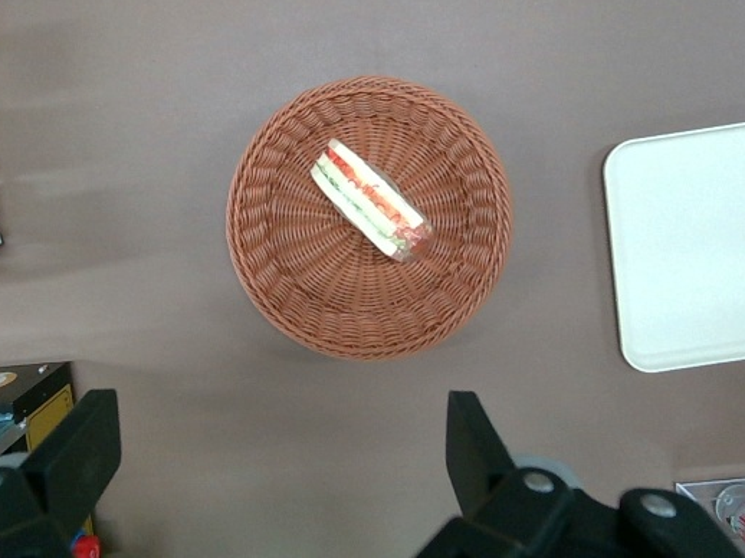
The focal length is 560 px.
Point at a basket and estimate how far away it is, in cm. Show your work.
Pixel: (348, 302)
Edges: (227, 217), (511, 217)
Size in pixels = 511 − 227 = 284 px
Physical size ≈ 29.0 cm
Distance from the camera = focal length × physical size / size in pixels = 560 × 29.0 / 284 = 57.2 cm
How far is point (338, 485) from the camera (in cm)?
66.3
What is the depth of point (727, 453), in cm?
64.5
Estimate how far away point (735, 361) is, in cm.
63.4
